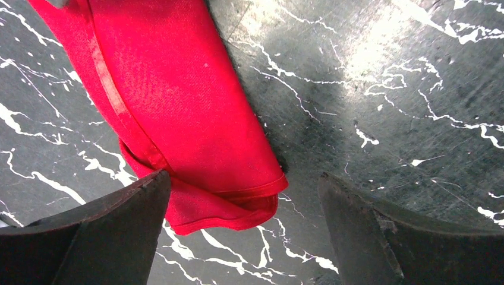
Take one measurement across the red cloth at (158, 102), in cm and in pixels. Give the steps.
Physical span ≈ 7.9 cm
Edge pixels: (114, 130), (229, 60)
Apparent span = √((229 − 114)² + (130 − 60)²) = 135 px
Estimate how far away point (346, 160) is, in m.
0.160
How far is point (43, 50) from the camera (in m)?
0.158
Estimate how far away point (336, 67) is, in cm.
14.0
